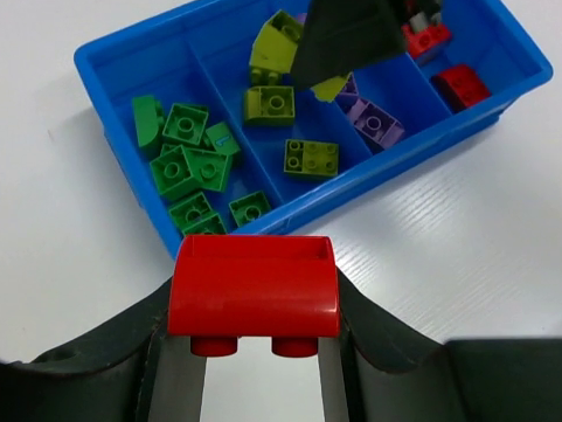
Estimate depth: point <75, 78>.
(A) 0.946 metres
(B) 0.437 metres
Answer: B
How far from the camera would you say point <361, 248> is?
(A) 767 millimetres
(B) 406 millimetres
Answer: B
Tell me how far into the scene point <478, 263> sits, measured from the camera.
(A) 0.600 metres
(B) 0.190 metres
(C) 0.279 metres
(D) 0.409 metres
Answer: D
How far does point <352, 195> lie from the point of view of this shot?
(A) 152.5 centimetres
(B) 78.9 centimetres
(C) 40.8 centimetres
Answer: C
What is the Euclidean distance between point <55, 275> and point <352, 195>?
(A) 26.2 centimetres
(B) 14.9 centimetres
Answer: A
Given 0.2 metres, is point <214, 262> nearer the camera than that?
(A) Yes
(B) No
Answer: A
